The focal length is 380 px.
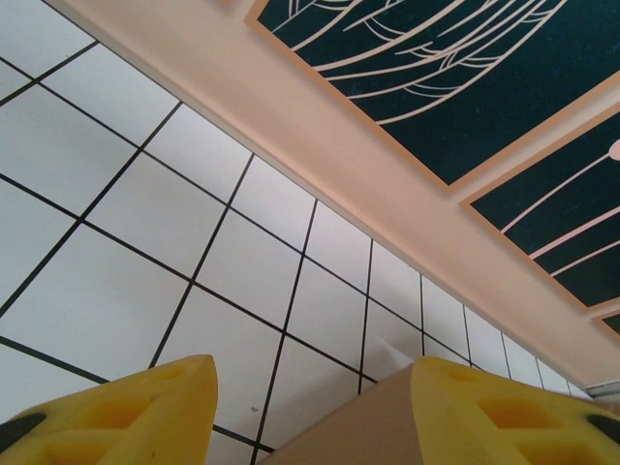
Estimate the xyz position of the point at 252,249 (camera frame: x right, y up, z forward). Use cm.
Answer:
(-5.7, -1.5, 39.2)

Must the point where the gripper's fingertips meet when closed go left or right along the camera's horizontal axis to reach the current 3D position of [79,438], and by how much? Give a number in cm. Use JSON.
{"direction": "left", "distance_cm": 3.7}

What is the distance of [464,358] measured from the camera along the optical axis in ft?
1.738

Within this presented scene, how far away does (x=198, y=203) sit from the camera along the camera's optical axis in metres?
0.378

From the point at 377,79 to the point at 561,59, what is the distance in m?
0.181

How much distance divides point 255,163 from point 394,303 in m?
0.250

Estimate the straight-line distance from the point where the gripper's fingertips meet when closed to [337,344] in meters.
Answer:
0.318

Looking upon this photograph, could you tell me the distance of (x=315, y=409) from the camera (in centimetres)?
34.5

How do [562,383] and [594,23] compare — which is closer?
[594,23]

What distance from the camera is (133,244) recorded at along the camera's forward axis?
1.034ft

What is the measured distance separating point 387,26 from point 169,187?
270 mm

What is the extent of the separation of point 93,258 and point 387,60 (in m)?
0.342

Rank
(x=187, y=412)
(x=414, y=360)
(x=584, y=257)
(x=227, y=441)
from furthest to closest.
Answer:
1. (x=584, y=257)
2. (x=414, y=360)
3. (x=227, y=441)
4. (x=187, y=412)

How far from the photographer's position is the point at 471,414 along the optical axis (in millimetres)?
65

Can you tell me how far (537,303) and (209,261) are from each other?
55.6cm

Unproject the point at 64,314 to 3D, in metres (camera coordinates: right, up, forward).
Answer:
(-0.167, -0.055, 0.260)

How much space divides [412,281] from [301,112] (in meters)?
0.277

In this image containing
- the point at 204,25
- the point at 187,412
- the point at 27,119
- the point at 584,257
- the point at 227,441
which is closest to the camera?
the point at 187,412

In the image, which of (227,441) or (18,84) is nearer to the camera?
(227,441)

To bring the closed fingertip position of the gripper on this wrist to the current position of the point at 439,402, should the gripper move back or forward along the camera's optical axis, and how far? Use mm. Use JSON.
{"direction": "back", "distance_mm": 17}

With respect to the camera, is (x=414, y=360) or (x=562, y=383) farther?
(x=562, y=383)

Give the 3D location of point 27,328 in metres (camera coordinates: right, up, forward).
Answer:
(-0.180, -0.060, 0.243)

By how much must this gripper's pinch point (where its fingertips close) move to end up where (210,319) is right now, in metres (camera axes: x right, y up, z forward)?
(-0.084, -0.038, 0.232)

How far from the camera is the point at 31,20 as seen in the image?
0.361 m

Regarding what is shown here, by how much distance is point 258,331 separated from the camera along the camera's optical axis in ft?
1.142

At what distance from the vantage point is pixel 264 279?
1.256 feet

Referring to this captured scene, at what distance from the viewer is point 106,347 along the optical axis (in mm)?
266
